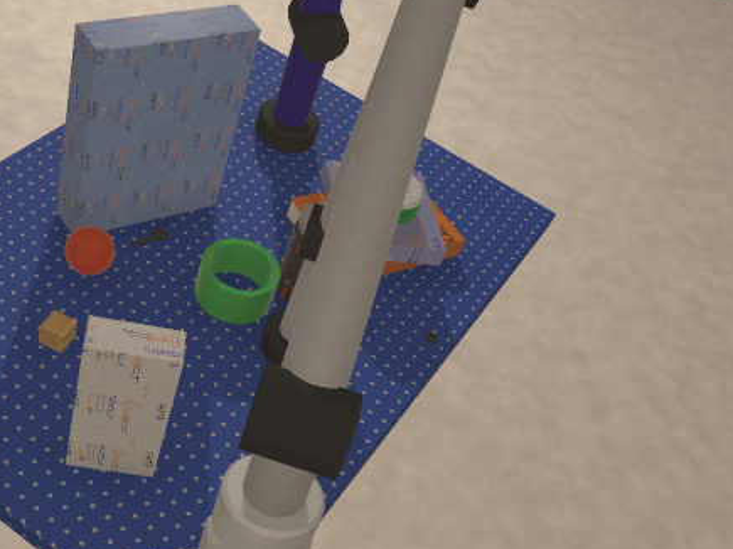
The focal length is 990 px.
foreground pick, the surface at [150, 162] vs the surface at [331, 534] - the surface at [150, 162]
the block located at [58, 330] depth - 1.019 m
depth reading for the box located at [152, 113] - 1.094 m
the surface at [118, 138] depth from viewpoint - 1.090 m
